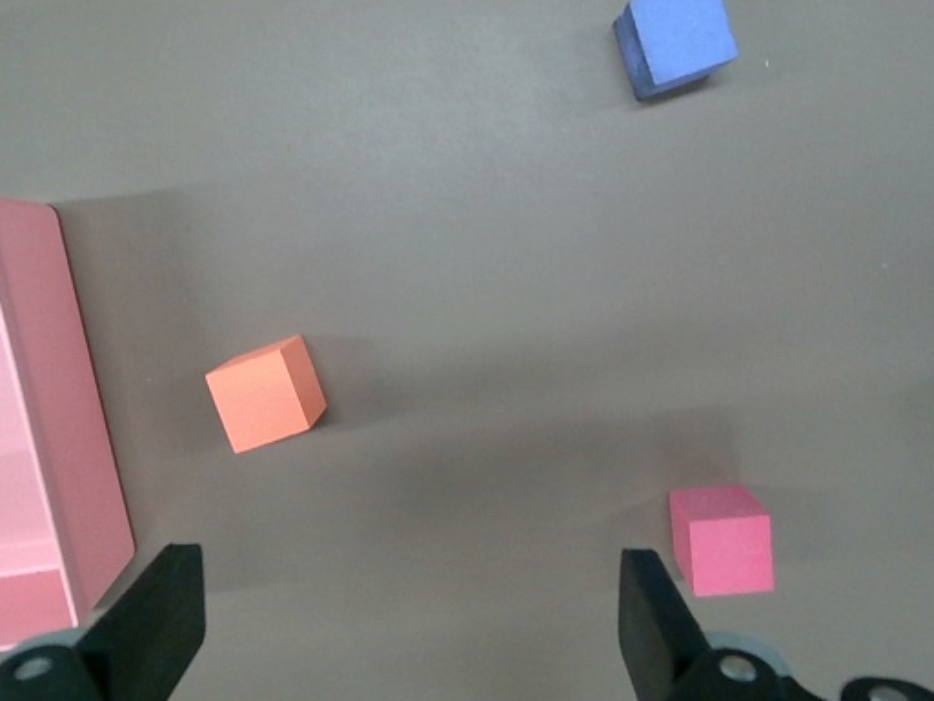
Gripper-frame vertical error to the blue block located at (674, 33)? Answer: You'd move 20.9 centimeters up.
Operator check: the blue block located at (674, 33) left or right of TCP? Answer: Right, that's it.
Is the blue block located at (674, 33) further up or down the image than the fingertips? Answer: The blue block located at (674, 33) is further up in the image.
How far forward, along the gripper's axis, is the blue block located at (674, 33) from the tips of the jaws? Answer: I'd say 31.9 centimeters.
